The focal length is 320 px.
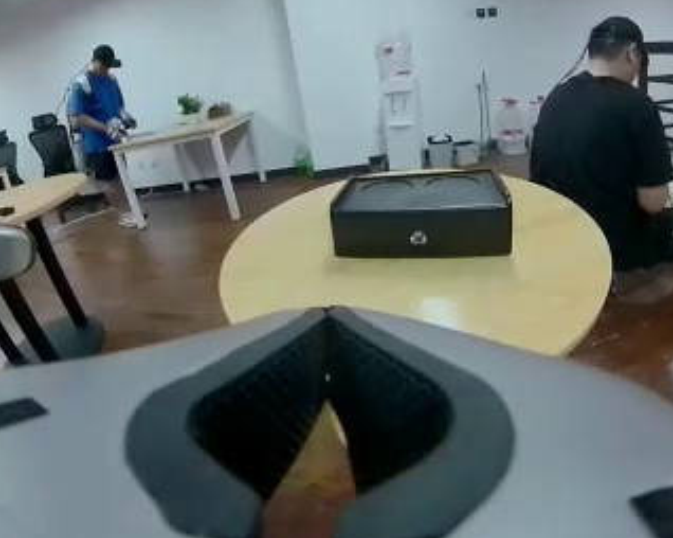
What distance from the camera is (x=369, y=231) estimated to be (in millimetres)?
429

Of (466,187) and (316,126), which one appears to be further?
(316,126)

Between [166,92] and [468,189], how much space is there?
10.647ft

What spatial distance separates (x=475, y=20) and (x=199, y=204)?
2983mm

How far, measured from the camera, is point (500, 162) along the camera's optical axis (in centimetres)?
246.4

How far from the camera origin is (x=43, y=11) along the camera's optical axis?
77.52 inches

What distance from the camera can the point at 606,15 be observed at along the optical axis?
1.844 meters

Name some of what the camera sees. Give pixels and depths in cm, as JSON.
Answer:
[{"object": "box", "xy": [424, 214], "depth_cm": 39.6}]

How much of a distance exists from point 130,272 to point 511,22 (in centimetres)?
361.1

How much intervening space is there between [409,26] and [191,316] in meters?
2.695

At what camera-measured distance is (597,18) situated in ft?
6.148

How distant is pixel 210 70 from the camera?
244.7 centimetres

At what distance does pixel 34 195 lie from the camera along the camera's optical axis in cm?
96.5

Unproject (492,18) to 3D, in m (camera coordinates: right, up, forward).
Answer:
(1.425, 2.051, 2.037)

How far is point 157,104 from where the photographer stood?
2.634 m

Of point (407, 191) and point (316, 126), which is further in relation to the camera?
point (316, 126)

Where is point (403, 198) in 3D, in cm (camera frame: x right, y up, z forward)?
(9.2, 9.3, 42.9)

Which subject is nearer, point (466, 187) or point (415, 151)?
point (466, 187)
